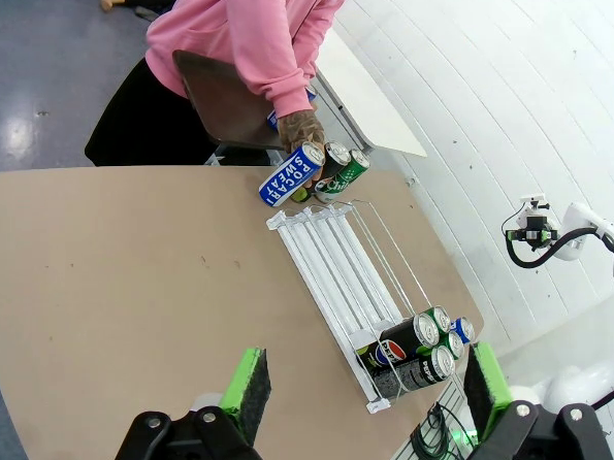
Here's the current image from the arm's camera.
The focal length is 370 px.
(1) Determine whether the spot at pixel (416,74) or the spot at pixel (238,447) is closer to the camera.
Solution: the spot at pixel (238,447)
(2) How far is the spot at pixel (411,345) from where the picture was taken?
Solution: 531 mm
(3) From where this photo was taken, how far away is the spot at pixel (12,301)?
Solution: 307 mm
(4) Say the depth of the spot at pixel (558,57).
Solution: 1481 mm
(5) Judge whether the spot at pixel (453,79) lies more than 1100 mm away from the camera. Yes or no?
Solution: yes
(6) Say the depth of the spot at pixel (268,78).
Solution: 712 mm
